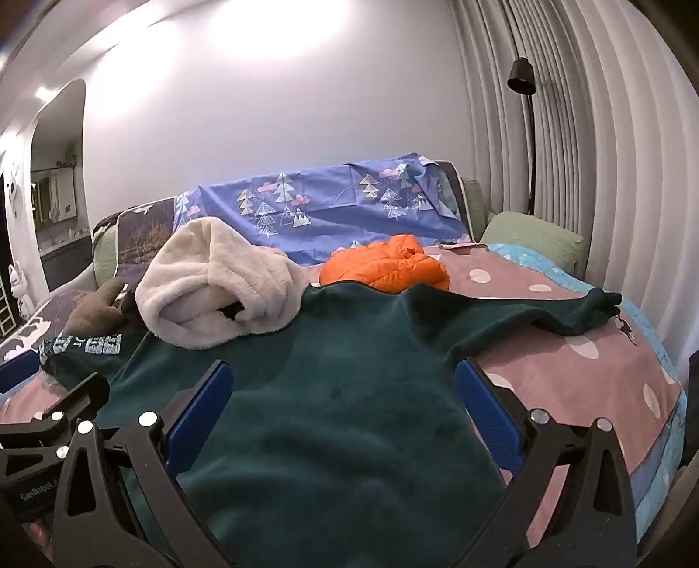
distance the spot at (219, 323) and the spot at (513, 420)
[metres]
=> 0.415 metres
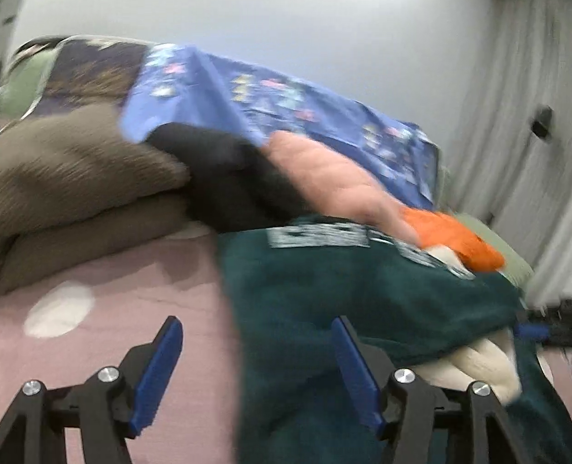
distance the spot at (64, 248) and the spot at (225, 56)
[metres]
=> 1.091 metres
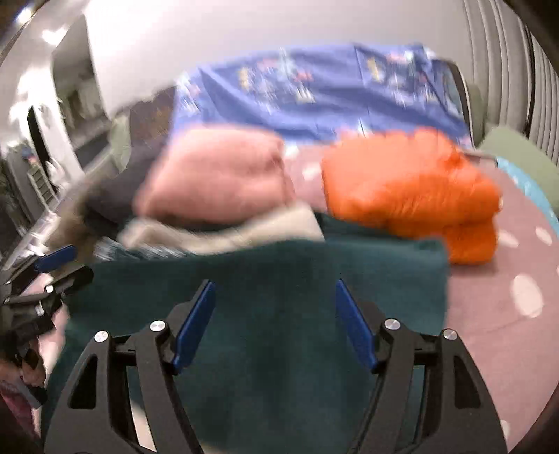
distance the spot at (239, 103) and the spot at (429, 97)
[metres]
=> 0.864 metres
